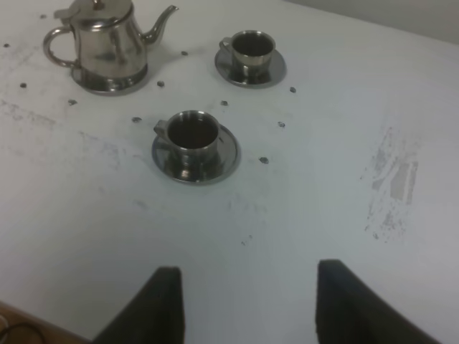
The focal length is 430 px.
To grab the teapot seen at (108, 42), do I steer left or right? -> Left.
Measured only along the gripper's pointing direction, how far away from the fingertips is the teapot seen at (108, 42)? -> ~41.6 centimeters.
